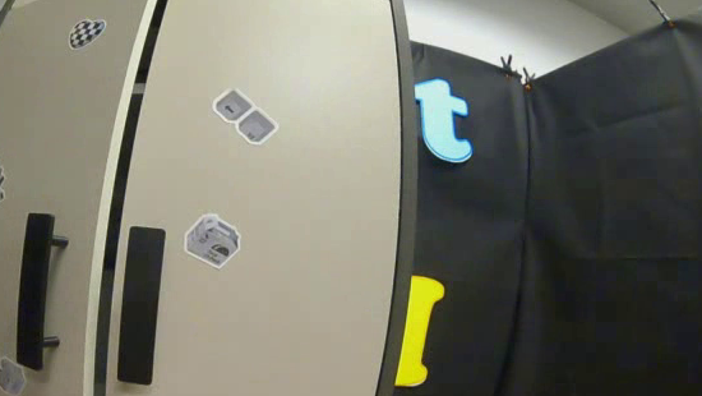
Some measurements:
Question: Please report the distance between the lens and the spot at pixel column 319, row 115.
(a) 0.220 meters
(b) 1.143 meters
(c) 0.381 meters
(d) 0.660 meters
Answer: c

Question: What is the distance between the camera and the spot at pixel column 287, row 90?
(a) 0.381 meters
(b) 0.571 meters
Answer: a

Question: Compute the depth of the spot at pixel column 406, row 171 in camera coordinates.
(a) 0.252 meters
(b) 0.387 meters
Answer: b

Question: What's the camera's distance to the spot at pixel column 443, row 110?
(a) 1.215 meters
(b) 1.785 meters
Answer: a

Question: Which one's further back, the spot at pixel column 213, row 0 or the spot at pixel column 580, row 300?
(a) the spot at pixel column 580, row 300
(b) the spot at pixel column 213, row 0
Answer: a

